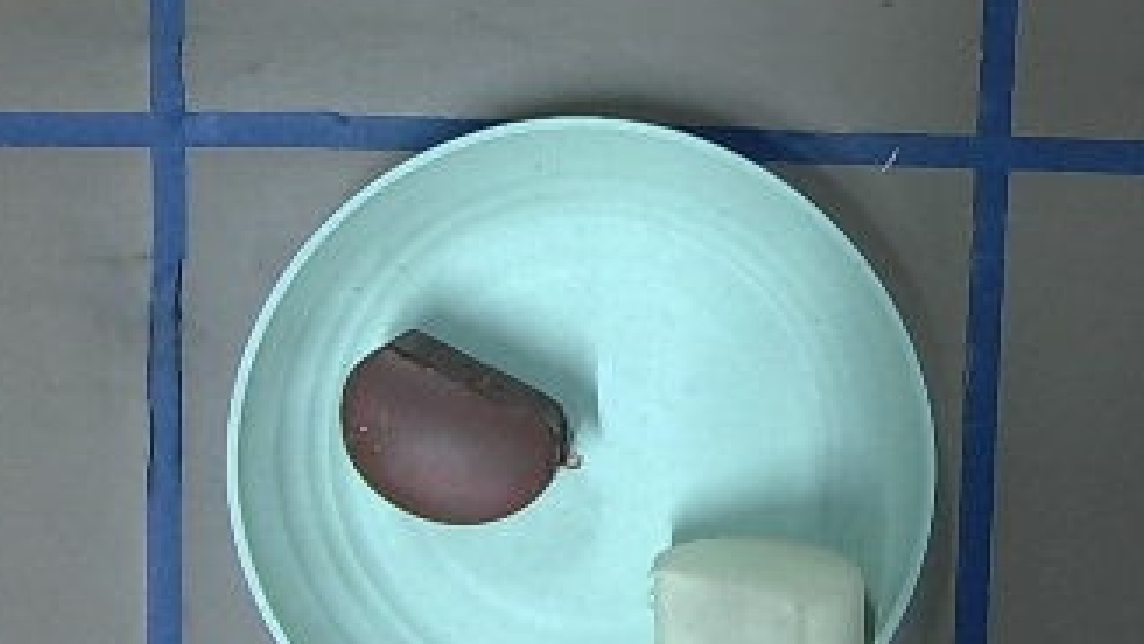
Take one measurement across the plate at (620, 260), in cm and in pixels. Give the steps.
Real size ≈ 20.0 cm
Opposite edges: (229, 465), (932, 465)
Size in pixels = 932 - 229 = 703 px
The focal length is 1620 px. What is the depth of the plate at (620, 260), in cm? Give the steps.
Distance from the camera = focal length * real size / size in pixels = 1620 * 20.0 / 703 = 46.1 cm
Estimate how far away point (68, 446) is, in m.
0.48
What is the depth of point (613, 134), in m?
0.45
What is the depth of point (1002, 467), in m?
0.48
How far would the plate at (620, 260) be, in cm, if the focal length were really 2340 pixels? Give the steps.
Distance from the camera = focal length * real size / size in pixels = 2340 * 20.0 / 703 = 66.6 cm
